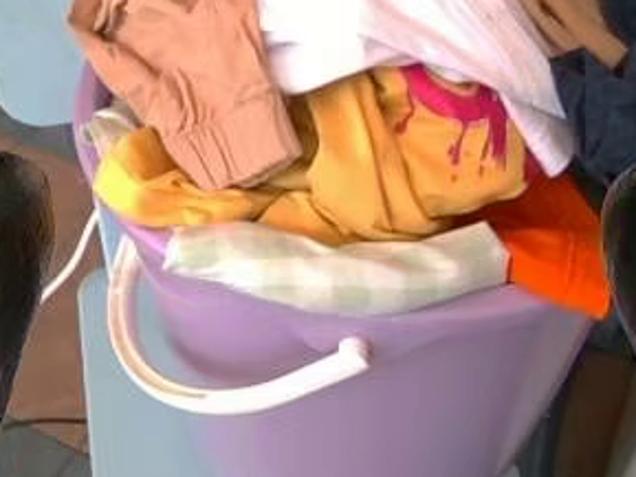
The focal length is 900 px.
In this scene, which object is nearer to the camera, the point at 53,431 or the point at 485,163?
the point at 485,163

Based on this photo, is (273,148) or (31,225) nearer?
(31,225)

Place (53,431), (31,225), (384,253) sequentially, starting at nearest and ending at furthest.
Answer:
(31,225) < (384,253) < (53,431)

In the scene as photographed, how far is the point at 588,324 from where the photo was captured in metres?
0.454

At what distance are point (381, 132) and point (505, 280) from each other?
8.0 cm

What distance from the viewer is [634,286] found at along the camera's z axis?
9.9 cm

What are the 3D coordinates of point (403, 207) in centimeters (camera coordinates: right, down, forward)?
(3.5, -1.3, 36.8)

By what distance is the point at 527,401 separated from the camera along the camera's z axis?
494 mm

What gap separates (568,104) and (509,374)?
0.133m

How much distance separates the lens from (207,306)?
15.62 inches

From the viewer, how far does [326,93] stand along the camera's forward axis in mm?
368

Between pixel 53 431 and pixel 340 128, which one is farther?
pixel 53 431

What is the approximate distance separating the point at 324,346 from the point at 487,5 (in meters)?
0.159

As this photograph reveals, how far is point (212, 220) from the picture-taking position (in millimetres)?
386

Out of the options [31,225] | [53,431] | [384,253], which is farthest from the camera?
[53,431]

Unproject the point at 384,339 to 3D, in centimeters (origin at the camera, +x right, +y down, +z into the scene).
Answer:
(2.6, 4.0, 36.6)

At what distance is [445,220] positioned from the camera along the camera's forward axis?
0.382m

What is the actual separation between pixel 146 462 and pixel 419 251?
0.394 m

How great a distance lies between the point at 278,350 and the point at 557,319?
123mm

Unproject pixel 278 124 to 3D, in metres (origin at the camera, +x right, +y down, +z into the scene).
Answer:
(-0.016, -0.046, 0.361)

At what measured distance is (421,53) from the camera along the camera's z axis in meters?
0.362

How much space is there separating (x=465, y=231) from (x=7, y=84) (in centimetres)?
39.2

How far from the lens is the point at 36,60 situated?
0.622 m
